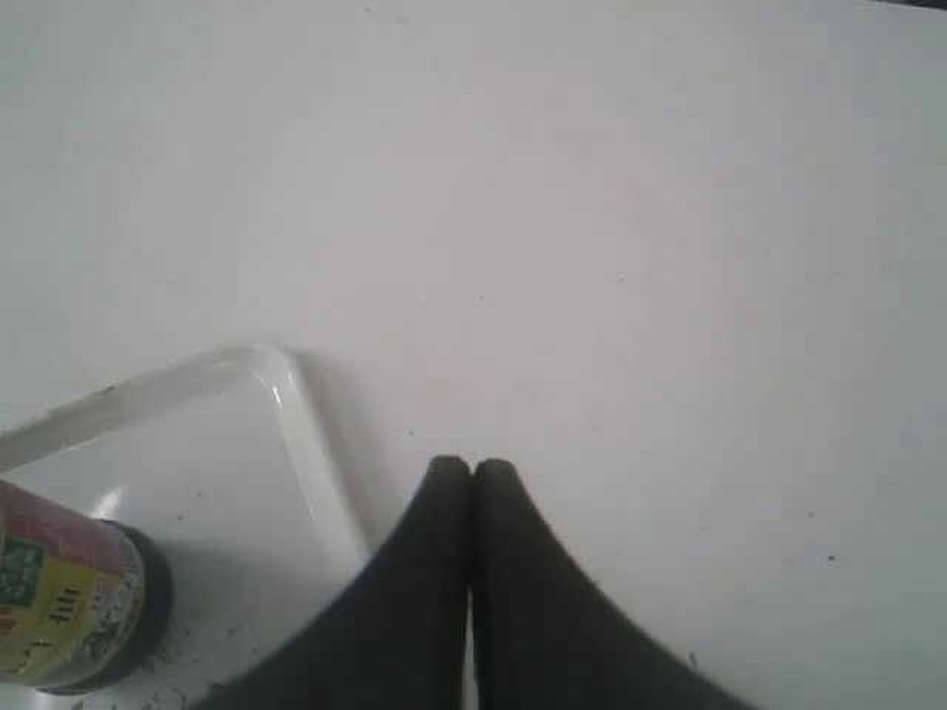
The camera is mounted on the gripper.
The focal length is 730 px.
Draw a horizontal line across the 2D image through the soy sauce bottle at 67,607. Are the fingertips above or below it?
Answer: Above.
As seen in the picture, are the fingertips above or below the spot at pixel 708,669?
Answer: Above.
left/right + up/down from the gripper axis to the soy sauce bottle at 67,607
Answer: Left: 4.9 inches; down: 3.6 inches.
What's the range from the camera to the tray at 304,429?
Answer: 13.5 inches.
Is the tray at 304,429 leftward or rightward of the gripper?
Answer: Left.
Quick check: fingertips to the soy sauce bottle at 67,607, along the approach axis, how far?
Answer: 3.4 inches.
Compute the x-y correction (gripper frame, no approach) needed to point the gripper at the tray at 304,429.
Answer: Left: 3.0 inches; down: 3.7 inches.
